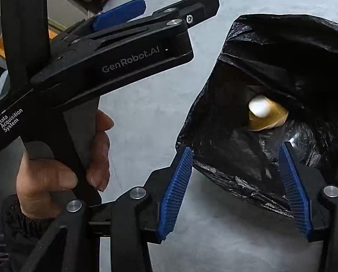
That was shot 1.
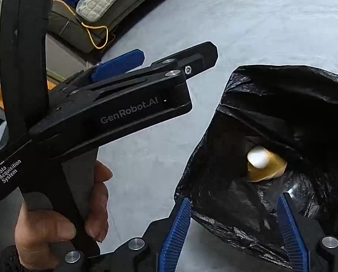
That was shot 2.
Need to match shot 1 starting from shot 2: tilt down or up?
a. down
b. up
a
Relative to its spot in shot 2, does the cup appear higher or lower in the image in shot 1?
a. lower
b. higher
b
